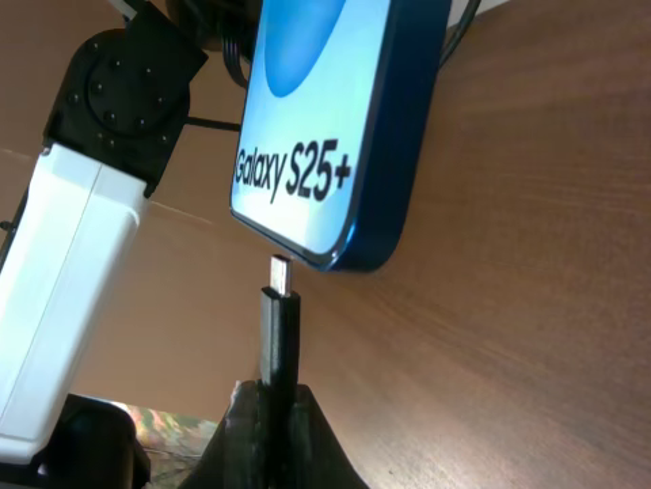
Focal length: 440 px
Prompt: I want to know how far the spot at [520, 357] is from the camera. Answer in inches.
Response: 15.7

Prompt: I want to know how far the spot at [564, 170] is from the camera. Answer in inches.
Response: 16.7

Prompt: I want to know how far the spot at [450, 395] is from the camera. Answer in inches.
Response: 17.8

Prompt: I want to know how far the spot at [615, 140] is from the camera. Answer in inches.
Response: 15.4

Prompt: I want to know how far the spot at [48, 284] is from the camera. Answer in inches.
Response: 8.7

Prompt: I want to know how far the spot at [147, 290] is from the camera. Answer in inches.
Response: 32.7

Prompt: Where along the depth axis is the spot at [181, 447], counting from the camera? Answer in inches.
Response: 98.2

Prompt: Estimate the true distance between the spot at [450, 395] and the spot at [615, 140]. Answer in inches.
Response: 10.7

